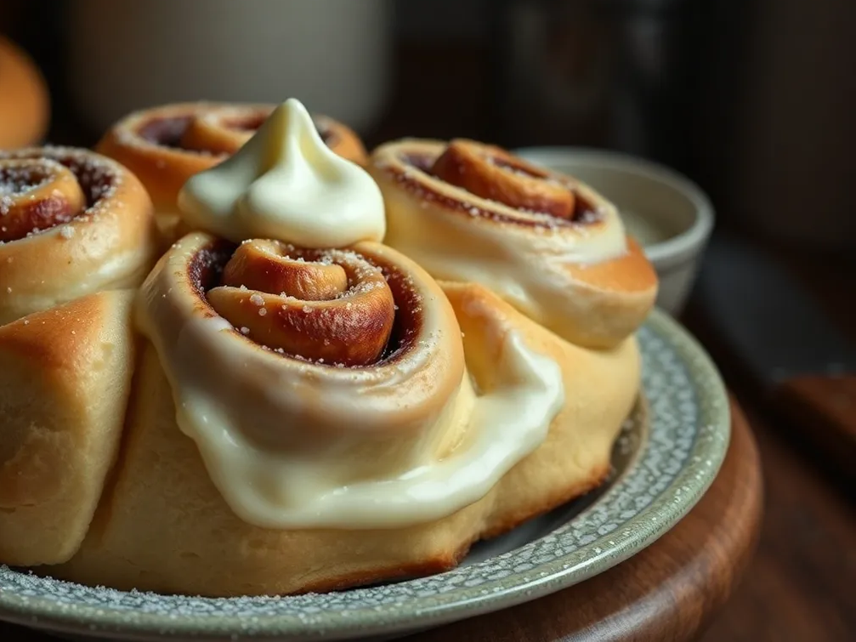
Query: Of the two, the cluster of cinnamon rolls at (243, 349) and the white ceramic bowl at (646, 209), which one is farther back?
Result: The white ceramic bowl
